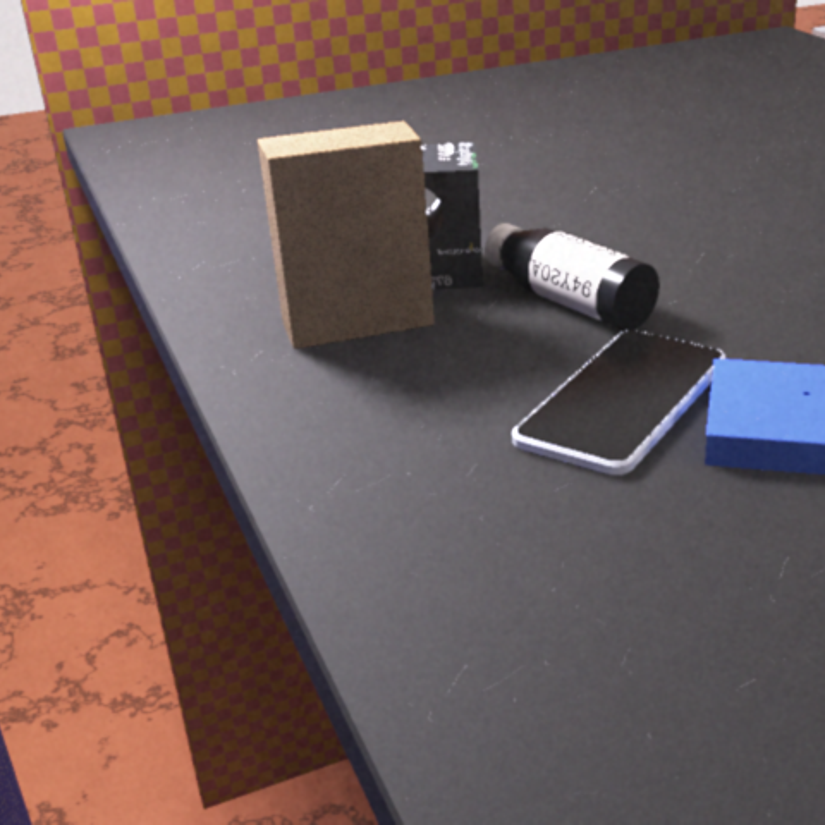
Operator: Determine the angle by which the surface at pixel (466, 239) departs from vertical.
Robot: 0°
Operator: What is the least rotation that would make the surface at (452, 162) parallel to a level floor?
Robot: 1°
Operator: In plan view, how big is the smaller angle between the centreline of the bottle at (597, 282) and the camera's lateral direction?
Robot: 51°
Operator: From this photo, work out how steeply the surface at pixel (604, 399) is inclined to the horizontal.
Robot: 0°
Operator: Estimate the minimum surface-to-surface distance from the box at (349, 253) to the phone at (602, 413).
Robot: 0.116 meters
